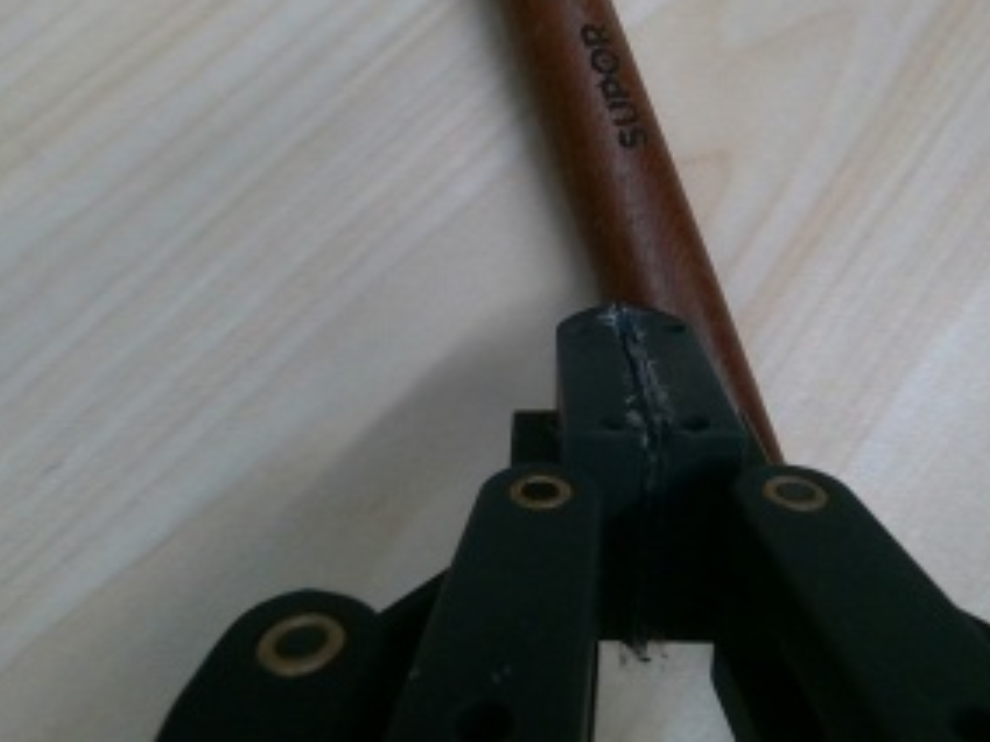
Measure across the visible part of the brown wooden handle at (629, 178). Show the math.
True size ≈ 1.4 cm
Endpoints: (570, 201), (669, 164)
Size in pixels = √((669 - 570)² + (201 - 164)²) = 106 px
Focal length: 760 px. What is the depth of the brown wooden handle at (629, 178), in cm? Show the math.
Depth = focal length × true size / size in pixels = 760 × 1.4 / 106 = 10.0 cm
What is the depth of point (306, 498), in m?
0.113
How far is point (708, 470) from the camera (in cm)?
7.7
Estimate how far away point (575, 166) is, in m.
0.102
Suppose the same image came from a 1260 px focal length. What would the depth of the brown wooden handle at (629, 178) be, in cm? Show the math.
Depth = focal length × true size / size in pixels = 1260 × 1.4 / 106 = 16.6 cm
